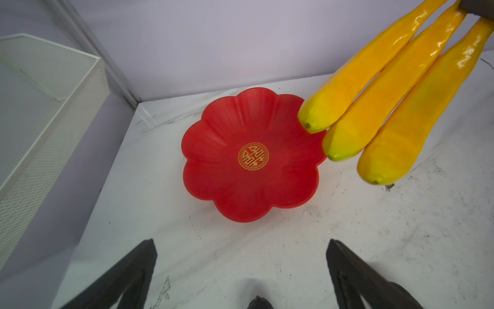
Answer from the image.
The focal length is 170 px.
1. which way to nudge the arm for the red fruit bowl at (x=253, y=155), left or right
right
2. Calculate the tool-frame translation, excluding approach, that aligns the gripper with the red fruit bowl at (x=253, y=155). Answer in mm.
right by 24, then down by 72
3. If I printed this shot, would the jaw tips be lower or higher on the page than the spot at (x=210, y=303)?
higher
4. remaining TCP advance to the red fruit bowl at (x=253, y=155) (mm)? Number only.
243
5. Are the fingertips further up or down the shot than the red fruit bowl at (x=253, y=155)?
down
